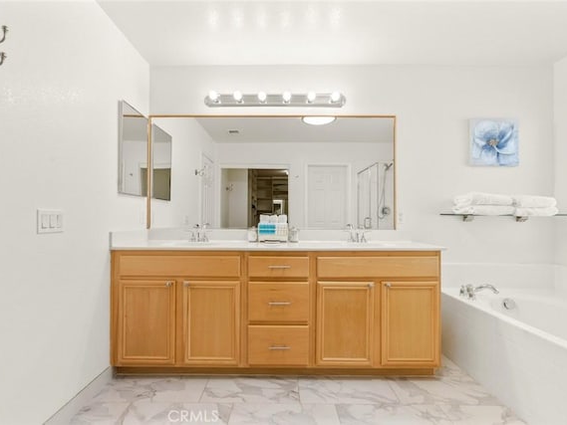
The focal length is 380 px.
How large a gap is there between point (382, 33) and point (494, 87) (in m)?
1.16

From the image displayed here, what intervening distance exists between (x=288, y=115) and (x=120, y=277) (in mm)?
1666

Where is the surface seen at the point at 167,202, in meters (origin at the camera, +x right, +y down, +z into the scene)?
(-0.91, -0.08, 2.93)

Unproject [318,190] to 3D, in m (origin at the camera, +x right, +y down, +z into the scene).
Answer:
(0.27, -0.17, 2.90)

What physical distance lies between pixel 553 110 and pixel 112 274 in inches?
135

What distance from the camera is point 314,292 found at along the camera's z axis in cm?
232

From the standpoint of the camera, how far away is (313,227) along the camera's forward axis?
9.57ft

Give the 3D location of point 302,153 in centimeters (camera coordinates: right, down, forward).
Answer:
(15, -45, 290)

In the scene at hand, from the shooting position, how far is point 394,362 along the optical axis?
90.0 inches

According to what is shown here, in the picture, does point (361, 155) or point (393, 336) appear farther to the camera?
point (361, 155)

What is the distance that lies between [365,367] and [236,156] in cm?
174

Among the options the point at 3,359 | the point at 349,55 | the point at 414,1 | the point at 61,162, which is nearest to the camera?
the point at 3,359

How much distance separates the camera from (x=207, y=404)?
79.9 inches

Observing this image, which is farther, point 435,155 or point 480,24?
point 435,155

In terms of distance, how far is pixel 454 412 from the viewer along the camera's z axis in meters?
1.99

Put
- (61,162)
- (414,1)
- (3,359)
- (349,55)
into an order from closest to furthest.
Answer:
(3,359)
(61,162)
(414,1)
(349,55)

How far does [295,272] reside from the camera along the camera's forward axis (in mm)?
2324

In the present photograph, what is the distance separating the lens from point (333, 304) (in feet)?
7.57

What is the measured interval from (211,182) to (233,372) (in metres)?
1.38

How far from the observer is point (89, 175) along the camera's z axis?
2.02 metres

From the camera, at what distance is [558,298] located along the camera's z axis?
107 inches

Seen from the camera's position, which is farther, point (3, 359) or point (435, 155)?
point (435, 155)

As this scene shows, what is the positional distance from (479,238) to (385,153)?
1.00m
